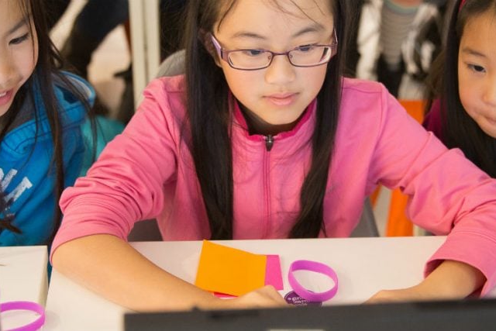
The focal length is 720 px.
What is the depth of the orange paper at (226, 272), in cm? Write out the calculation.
Opposite edges: (197, 266), (265, 283)
Actual size ≈ 9.1 cm
Apparent size = √((265 - 197)² + (283 - 266)²) = 70 px
Depth = focal length × actual size / apparent size = 720 × 9.1 / 70 = 93.6 cm
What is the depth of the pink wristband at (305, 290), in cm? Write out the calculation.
Opposite edges: (287, 280), (338, 280)
Actual size ≈ 6.5 cm
Apparent size = 338 - 287 = 51 px
Depth = focal length × actual size / apparent size = 720 × 6.5 / 51 = 91.8 cm
